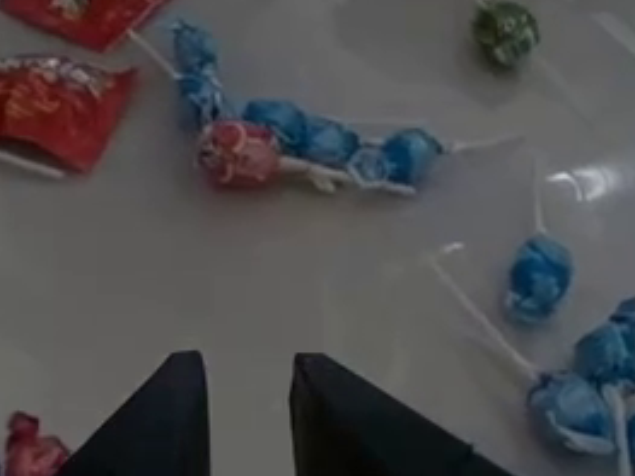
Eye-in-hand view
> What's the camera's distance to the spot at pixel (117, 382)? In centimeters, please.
24.7 cm.
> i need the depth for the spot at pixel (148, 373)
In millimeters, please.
252 mm.
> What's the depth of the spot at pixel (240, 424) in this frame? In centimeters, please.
24.5 cm.
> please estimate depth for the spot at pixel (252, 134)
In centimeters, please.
30.6 cm.
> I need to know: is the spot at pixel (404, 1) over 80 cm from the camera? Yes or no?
No.
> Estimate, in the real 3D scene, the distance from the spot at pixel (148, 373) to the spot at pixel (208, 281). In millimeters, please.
45 mm.
